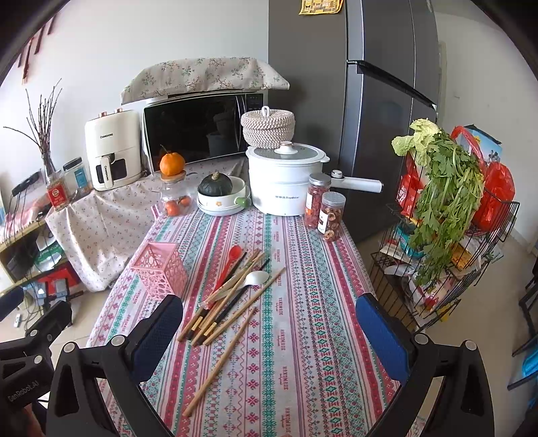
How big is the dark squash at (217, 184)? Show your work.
Real size ~ 9.9 cm
Opposite edges: (199, 184), (232, 184)
Size in the image = 232 - 199 = 33 px
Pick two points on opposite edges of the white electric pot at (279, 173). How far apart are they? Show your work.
Real size ~ 21.5 cm
Opposite edges: (286, 141), (294, 215)
Size in the image = sqrt((294 - 286)**2 + (215 - 141)**2) = 74 px
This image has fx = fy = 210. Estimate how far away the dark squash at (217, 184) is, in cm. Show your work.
Distance = focal length * real size / size in the image = 210 * 9.9 / 33 = 63.0 cm
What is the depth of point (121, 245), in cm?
69.2
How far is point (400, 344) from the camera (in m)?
0.060
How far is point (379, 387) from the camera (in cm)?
22.3
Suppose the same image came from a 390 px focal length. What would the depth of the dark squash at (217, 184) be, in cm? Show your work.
Distance = focal length * real size / size in the image = 390 * 9.9 / 33 = 117.0 cm
